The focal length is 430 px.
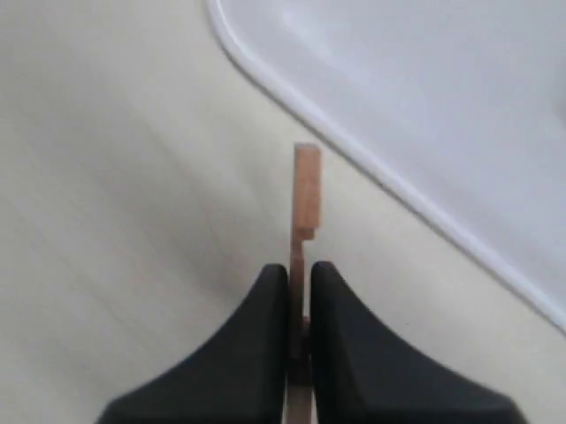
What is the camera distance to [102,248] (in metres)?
0.161

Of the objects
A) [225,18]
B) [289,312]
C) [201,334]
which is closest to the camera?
[289,312]

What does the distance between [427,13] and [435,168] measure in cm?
5.3

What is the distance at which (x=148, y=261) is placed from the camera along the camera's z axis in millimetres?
163

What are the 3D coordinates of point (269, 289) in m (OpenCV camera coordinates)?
(-0.003, 0.022, 0.099)

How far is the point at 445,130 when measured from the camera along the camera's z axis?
0.513 ft

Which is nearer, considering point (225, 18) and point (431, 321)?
point (225, 18)

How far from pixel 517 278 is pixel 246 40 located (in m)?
0.132

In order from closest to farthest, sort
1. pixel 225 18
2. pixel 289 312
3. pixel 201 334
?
1. pixel 289 312
2. pixel 225 18
3. pixel 201 334

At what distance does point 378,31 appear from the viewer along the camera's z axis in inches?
5.88

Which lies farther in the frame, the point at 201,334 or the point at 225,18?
the point at 201,334

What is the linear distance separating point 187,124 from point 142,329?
3.14 inches

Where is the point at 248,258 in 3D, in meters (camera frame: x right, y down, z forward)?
(-0.012, 0.024, 0.164)

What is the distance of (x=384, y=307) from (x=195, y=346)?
0.074 metres

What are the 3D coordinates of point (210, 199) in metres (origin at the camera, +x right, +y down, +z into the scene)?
(-0.026, 0.002, 0.160)

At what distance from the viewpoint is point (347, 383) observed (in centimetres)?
6.1

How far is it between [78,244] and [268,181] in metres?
0.073

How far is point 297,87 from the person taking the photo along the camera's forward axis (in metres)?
0.152

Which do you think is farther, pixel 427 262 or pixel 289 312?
pixel 427 262

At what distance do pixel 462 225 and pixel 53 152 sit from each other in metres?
0.150

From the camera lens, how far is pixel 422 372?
65mm

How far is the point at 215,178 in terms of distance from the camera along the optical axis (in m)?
0.159

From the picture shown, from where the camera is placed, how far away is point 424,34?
0.150 m
